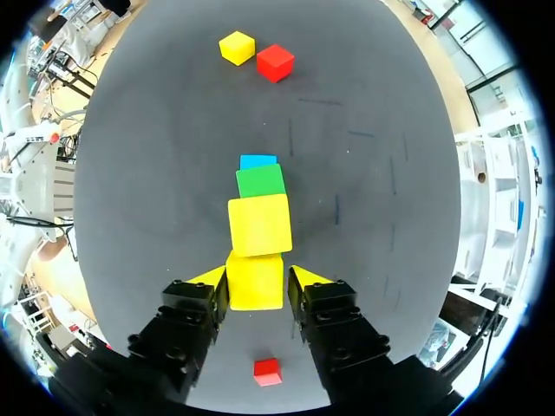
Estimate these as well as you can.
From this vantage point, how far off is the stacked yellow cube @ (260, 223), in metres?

Somewhere near 0.088 m.

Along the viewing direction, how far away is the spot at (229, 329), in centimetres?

Approximately 17.6 cm.

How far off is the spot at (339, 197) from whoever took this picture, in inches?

Estimated at 7.1 in.

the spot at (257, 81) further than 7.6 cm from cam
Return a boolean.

True

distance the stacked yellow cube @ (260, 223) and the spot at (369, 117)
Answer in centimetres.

Looks like 19.5 cm.

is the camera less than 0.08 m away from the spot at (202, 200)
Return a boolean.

False

